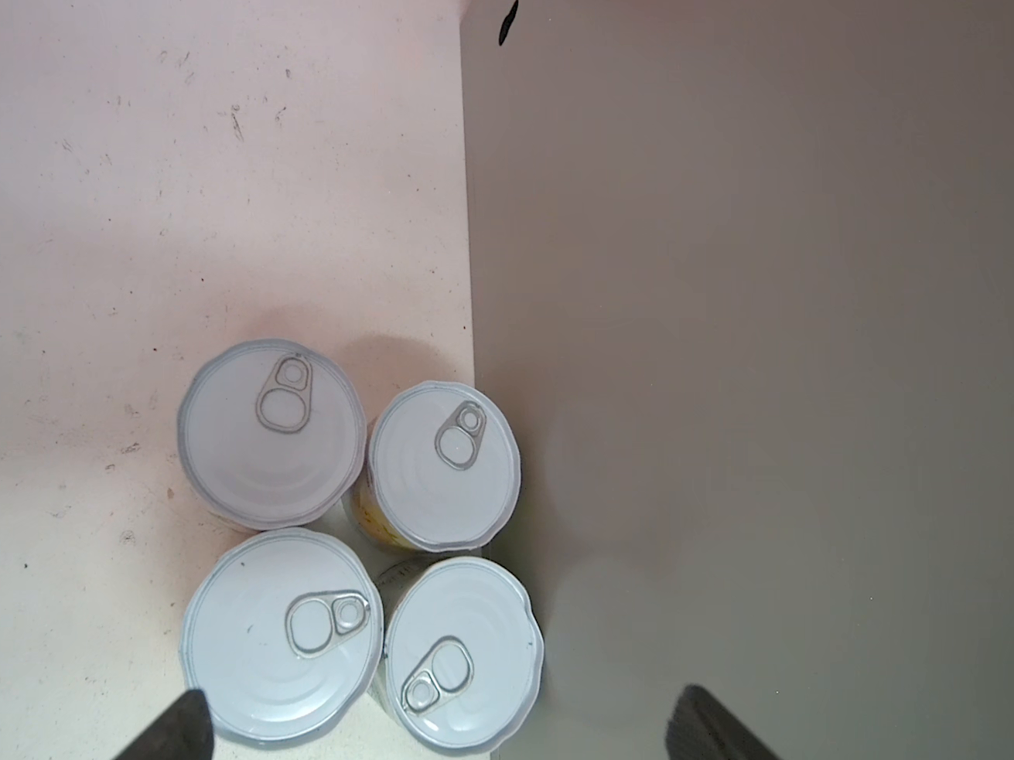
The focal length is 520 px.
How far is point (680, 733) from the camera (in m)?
0.091
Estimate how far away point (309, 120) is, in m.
0.322
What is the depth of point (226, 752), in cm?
23.3
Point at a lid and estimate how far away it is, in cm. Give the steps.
Position in the image: (271, 420)
Opposite edges: (187, 393), (355, 476)
Span in pixels = √((355 − 187)² + (476 − 393)²) = 187 px
Actual span ≈ 7.3 cm
Distance = focal length × actual span / span in pixels = 520 × 7.3 / 187 = 20.3 cm
